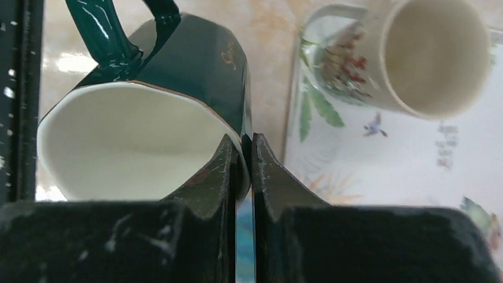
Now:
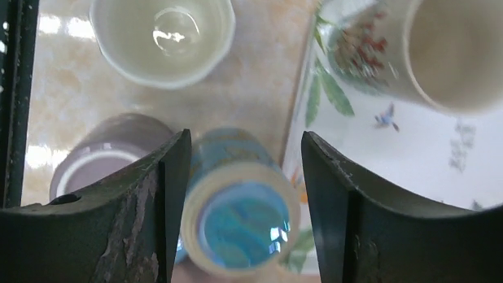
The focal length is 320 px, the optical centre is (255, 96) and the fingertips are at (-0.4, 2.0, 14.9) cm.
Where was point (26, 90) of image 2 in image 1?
[32, 131]
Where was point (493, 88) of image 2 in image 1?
[464, 94]
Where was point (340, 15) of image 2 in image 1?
[322, 36]
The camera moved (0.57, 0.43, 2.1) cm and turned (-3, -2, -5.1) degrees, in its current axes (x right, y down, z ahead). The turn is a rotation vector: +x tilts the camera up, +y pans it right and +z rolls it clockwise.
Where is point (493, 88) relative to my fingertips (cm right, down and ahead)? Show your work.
Same point in image 1: (464, 94)
Lens distortion: small, but the shift is too small to rely on once the turn is undone
Estimated depth ≈ 20.6 cm
Right of the camera ≈ 15.6 cm
Down from the camera ≈ -0.6 cm
Offset = (right, down, depth) - fingertips = (15.6, -0.6, 20.6) - (-0.4, 2.0, 14.9) = (16.0, -2.6, 5.7) cm
Is that point where the fingertips would close? no
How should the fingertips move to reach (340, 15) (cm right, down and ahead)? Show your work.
Same point in image 1: (322, 36)
Lens distortion: small, but the shift is too small to rely on once the turn is undone
Estimated depth ≈ 32.2 cm
Right of the camera = (x - centre x) * depth / focal length = (340 - 255) * 32.2 / 320 = 8.6 cm
Down from the camera = (y - centre y) * depth / focal length = (15 - 96) * 32.2 / 320 = -8.2 cm
Offset = (right, down, depth) - fingertips = (8.6, -8.2, 32.2) - (-0.4, 2.0, 14.9) = (9.0, -10.2, 17.3) cm
Is that point where the fingertips would close? no
